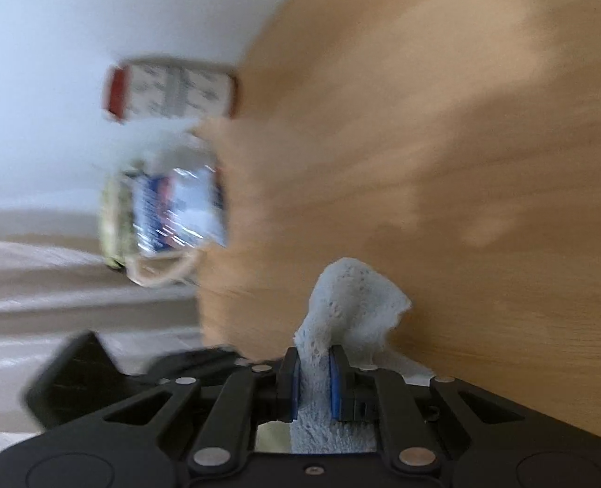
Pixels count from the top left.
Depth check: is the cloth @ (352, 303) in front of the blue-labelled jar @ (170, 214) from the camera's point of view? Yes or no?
Yes.
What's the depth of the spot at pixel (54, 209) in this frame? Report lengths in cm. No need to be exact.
Approximately 93 cm.
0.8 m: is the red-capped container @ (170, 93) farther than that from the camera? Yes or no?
No.
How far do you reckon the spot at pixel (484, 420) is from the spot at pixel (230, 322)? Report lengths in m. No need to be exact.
Approximately 0.48 m.
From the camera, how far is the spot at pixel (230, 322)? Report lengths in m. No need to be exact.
Approximately 0.52 m.
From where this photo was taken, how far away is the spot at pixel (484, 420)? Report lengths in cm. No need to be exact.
Approximately 7 cm.
